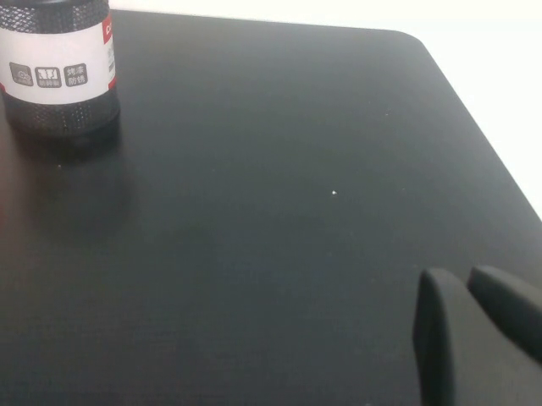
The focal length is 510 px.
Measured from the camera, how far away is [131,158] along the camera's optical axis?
361 millimetres

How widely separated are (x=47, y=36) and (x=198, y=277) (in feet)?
0.614

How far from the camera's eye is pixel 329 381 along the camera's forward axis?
250 millimetres

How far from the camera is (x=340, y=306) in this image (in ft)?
0.934

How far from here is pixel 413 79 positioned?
51.0 cm

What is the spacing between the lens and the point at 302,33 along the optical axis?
563mm

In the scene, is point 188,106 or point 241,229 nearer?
point 241,229

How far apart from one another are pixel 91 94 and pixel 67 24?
0.174 ft

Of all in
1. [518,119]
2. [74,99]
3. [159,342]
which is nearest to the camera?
[159,342]

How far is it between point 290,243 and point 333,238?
1.12 inches

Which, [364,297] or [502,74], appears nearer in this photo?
[364,297]

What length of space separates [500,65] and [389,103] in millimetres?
176

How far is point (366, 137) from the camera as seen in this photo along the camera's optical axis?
1.375 ft

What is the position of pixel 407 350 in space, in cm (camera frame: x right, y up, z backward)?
(7.2, -7.1, -26.9)

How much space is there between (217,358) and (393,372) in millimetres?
88

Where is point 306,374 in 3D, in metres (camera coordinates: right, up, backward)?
(0.018, -0.078, -0.251)

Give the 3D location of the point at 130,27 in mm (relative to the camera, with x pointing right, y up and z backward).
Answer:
(-139, 188, -520)

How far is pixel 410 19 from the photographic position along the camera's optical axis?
0.587 meters

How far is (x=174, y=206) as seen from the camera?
12.96 inches

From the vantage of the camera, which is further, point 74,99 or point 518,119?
point 518,119

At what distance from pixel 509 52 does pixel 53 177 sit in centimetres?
47.4

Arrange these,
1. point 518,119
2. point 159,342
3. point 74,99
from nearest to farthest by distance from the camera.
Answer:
point 159,342
point 74,99
point 518,119

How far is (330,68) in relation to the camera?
50.5 cm
